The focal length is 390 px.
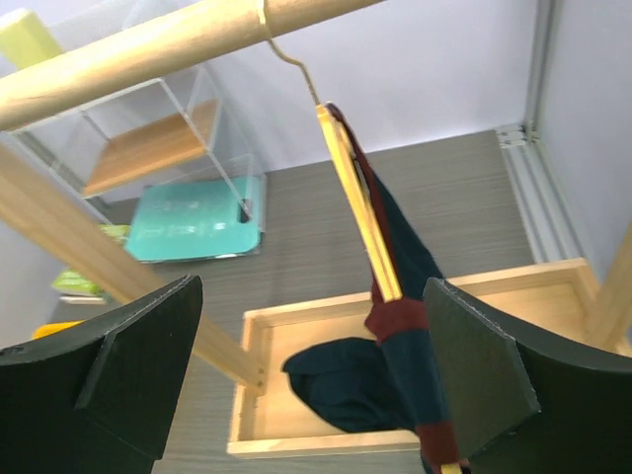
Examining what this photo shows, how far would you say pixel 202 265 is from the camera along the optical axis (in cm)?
90.0

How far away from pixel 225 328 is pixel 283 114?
1.621 ft

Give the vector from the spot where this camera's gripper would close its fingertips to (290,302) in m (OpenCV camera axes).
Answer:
(-0.050, 0.112, 0.614)

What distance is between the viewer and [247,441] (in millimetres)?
577

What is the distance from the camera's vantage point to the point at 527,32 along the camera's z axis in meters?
0.716

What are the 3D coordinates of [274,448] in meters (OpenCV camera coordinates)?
(-0.063, 0.309, 0.559)

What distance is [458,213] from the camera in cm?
76.4

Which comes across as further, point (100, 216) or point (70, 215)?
point (100, 216)

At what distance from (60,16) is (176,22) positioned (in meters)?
0.714

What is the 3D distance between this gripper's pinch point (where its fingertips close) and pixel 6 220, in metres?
0.295

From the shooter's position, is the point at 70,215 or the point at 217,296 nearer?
the point at 70,215

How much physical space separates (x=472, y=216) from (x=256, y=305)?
1.519 ft

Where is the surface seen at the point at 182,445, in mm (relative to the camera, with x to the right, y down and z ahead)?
(-232, 360, 658)

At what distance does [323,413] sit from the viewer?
1.889ft

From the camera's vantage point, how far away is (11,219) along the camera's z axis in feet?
1.002

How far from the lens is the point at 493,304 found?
0.630 meters

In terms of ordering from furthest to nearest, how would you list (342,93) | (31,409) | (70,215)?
(342,93) > (70,215) > (31,409)

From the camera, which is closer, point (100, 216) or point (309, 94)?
point (309, 94)

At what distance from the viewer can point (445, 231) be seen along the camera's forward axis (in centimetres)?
74.9

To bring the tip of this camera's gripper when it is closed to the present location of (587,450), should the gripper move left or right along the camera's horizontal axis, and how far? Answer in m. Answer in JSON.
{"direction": "right", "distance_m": 0.047}

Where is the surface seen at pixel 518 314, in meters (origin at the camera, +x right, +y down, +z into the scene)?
(0.319, 0.124, 0.608)

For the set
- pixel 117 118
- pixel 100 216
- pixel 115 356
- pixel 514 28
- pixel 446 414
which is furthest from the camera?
pixel 100 216

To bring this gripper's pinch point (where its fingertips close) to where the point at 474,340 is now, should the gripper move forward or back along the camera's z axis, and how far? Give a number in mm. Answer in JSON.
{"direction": "back", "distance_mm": 48}

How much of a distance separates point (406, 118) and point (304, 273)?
421 millimetres

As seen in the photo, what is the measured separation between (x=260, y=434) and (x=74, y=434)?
62.2 centimetres

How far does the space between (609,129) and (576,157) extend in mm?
135

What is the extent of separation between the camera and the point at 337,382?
0.573 metres
